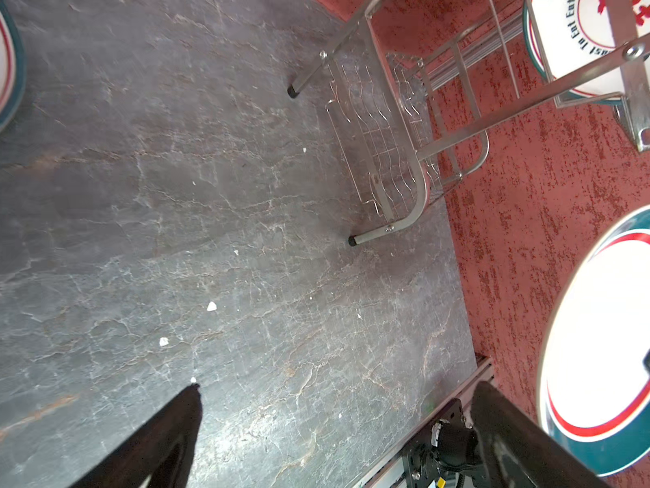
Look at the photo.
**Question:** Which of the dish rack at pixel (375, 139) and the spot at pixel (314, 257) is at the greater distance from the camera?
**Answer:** dish rack at pixel (375, 139)

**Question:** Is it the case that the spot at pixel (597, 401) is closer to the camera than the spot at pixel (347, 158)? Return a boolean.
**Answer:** True

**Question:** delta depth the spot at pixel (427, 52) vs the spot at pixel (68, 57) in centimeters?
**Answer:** 44

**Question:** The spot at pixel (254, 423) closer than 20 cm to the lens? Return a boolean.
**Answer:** False

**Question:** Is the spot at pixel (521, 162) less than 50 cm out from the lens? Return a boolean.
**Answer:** False

